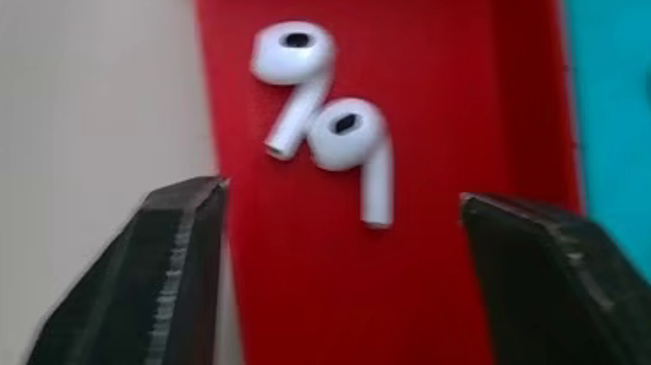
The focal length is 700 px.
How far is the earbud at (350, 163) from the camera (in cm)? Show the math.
True size ≈ 1.8 cm
Endpoints: (316, 163), (392, 163)
Size in the image = 392 − 316 = 76 px
Depth = focal length × true size ÷ size in the image = 700 × 1.8 ÷ 76 = 16.6 cm
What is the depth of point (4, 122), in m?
0.15
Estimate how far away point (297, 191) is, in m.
0.16
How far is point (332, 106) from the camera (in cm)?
15.9
